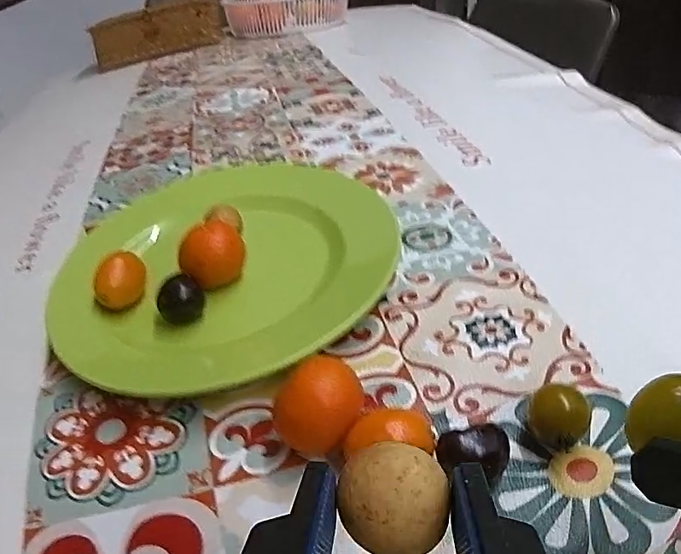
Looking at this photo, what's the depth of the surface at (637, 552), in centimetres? 15.7
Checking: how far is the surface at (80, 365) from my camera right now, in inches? 9.5
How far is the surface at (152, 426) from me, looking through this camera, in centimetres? 23.3
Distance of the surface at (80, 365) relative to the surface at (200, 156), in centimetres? 28.0
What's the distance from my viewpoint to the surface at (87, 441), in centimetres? 22.8
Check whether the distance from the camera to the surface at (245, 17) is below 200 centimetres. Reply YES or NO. YES
